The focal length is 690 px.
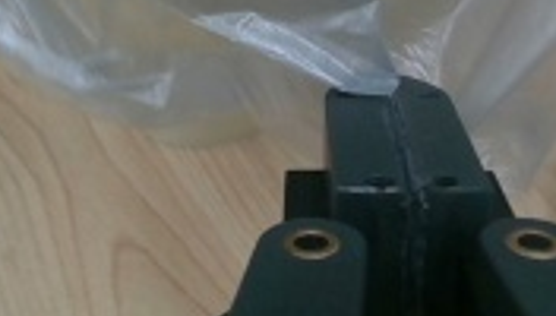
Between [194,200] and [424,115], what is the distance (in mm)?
101

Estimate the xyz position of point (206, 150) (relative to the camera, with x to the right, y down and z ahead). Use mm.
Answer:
(-19, -3, 189)

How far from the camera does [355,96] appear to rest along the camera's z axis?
4.22 inches

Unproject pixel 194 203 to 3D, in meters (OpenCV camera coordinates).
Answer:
(-0.022, 0.012, 0.183)

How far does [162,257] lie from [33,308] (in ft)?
0.104

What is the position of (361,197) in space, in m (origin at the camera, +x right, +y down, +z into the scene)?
(0.010, 0.004, 0.078)

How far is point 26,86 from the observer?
0.194 meters

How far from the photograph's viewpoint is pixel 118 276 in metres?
0.175

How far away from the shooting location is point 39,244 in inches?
6.97

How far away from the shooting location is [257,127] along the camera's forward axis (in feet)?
0.614

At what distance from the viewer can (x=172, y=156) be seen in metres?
0.188

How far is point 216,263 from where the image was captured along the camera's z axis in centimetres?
17.7

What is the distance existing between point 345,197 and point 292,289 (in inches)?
0.66

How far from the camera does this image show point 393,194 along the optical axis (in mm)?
78

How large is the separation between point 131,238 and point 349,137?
0.337ft

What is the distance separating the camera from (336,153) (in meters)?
0.086
